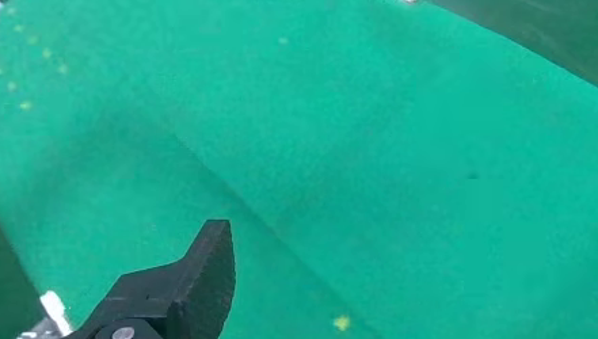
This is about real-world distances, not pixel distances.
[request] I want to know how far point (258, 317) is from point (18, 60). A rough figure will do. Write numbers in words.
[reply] sixty-eight centimetres
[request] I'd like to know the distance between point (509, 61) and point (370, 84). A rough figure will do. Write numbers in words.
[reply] sixteen centimetres
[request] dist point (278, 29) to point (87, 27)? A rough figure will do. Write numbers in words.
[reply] thirty-seven centimetres
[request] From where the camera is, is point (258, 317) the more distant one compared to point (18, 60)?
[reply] no
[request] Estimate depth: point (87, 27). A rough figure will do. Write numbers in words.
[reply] one hundred two centimetres
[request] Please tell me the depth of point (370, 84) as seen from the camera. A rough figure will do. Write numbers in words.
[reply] sixty-nine centimetres
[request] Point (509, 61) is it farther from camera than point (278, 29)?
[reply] no
